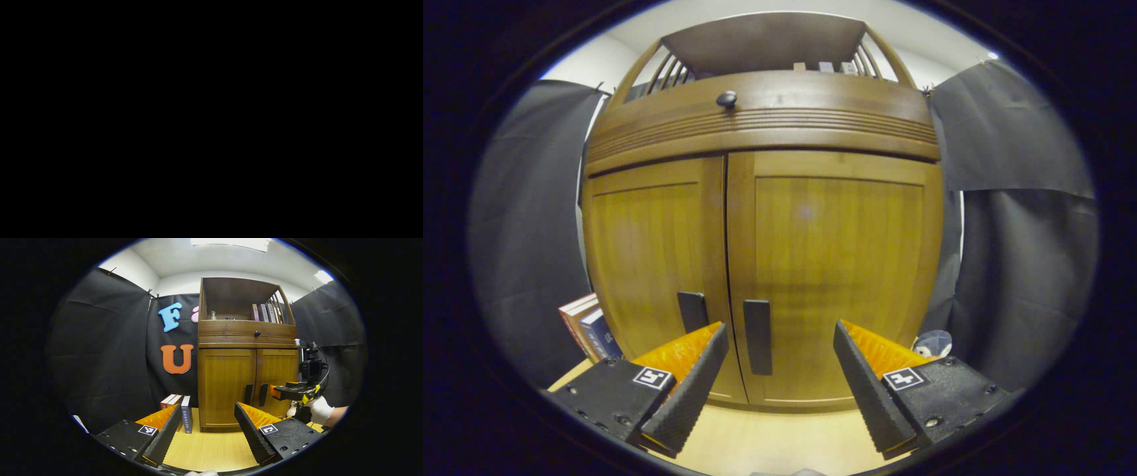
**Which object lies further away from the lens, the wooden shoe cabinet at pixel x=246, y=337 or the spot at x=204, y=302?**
the spot at x=204, y=302

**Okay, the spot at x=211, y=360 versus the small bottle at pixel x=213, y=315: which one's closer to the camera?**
the spot at x=211, y=360

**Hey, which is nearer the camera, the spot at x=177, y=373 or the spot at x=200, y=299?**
the spot at x=200, y=299

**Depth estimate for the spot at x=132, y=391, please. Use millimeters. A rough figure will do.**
602 mm

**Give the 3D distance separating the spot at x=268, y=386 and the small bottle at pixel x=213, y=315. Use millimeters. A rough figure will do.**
659 mm

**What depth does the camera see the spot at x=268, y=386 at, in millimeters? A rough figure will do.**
444 mm

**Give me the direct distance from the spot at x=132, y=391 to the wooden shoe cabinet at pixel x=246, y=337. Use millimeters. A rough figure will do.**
859 mm

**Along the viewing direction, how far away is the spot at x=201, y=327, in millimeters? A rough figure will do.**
452 mm

